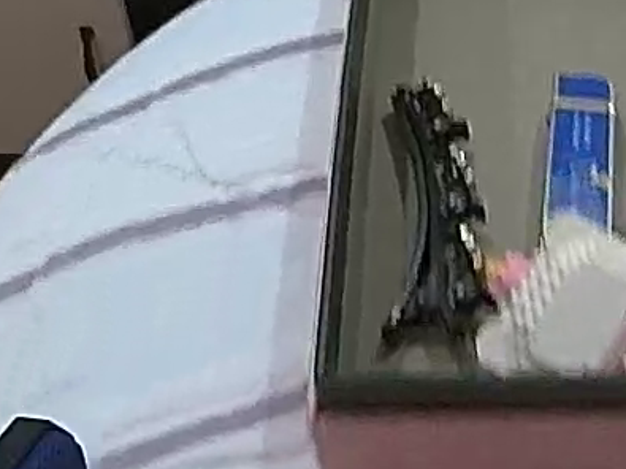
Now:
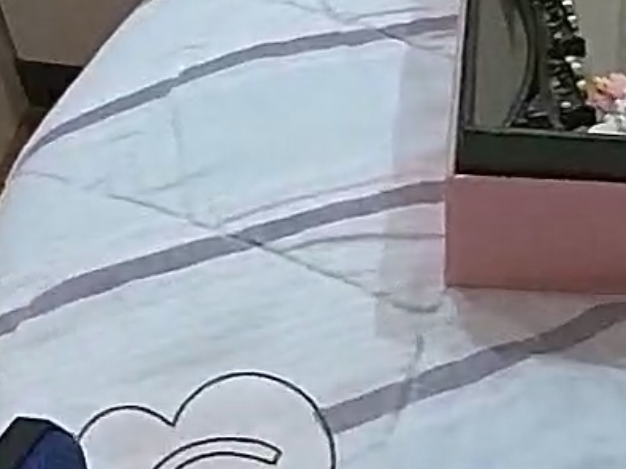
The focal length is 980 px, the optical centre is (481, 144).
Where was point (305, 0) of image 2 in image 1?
[180, 164]
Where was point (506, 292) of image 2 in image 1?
out of view
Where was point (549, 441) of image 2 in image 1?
out of view
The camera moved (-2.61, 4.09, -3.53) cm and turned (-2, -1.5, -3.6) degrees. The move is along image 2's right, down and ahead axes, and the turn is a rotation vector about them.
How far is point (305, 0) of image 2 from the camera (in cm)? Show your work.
In image 1: (180, 164)
Lens distortion: too large to triangulate
Estimated depth ≈ 34.2 cm
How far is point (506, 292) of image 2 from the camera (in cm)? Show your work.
In image 1: out of view, so can't triangulate
Estimated depth ≈ 26.4 cm
